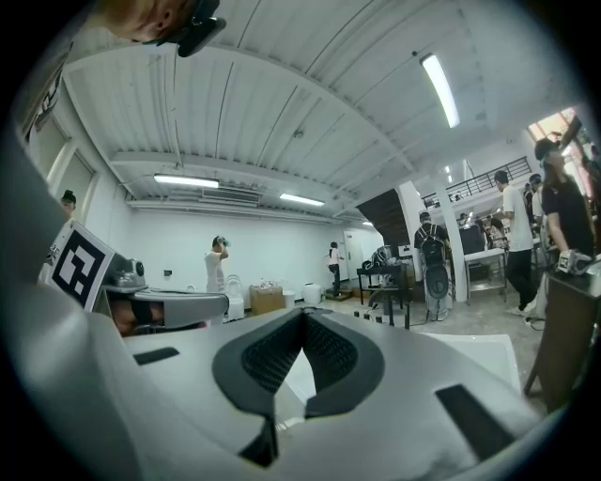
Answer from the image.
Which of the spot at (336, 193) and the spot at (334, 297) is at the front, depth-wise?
The spot at (336, 193)

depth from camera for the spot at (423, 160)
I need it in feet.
7.1 feet

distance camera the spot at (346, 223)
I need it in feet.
18.7 feet

